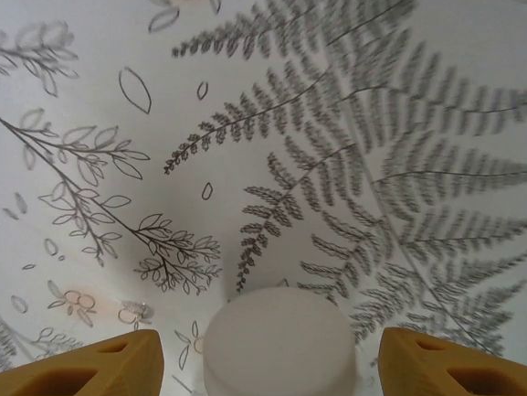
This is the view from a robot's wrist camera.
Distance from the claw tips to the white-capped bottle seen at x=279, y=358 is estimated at 0.6 cm.
